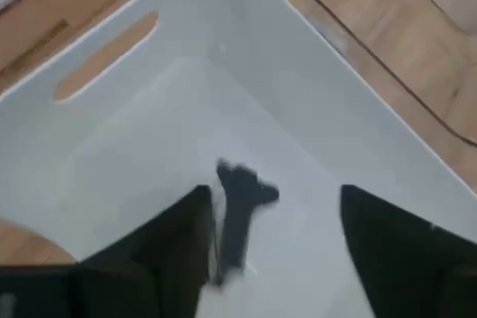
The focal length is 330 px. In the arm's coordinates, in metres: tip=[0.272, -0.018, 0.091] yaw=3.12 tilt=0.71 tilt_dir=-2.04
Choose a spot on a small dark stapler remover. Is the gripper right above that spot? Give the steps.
Small dark stapler remover: at (241, 208)
Going straight down, the gripper lands at: (210, 218)
Offset right in the image ~ 0.018 m
Offset up in the image ~ 0.005 m
Image right, in the arm's axes = (cos(yaw), sin(yaw)) = (cos(3.12), sin(3.12)) = (-1.000, 0.022)
Image up, in the arm's axes = (-sin(yaw), cos(yaw)) = (-0.022, -1.000)
Move = offset right * image right + offset up * image up = 0.018 * (-1.000, 0.022) + 0.005 * (-0.022, -1.000) = (-0.018, -0.005) m
Goal = tip + move = (0.272, -0.018) + (-0.018, -0.005) = (0.254, -0.023) m
Distance to move = sqrt((-0.018)**2 + (-0.005)**2) = 0.019 m
Lined up (within 0.02 m)? 0.019 < 0.02, so yes
